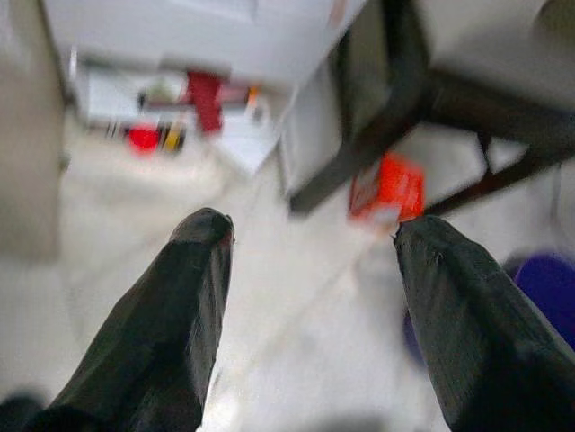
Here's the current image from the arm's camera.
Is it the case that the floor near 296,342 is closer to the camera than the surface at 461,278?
No.
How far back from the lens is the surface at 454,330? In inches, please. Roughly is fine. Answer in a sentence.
The distance between the lens and the surface at 454,330 is 3 in.
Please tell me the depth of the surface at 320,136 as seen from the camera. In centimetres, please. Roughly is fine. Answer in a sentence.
Relative to the camera, the surface at 320,136 sits at a depth of 73 cm.
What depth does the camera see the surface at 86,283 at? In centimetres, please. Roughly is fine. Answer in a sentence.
The z-distance from the camera to the surface at 86,283 is 60 cm.
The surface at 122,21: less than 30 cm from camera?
No.
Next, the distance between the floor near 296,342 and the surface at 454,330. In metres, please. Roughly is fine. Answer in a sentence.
The estimated distance from the surface at 454,330 to the floor near 296,342 is 0.68 m.
